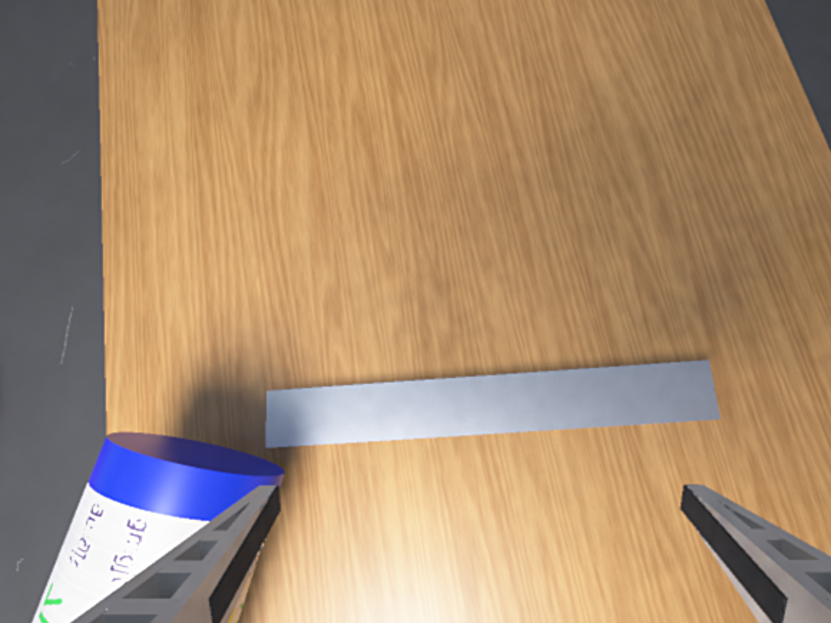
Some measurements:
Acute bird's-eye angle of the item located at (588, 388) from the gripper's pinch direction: 3 degrees
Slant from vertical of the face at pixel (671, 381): 90 degrees
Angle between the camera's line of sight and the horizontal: 73 degrees
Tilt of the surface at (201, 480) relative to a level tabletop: 34 degrees
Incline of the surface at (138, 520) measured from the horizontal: 8 degrees
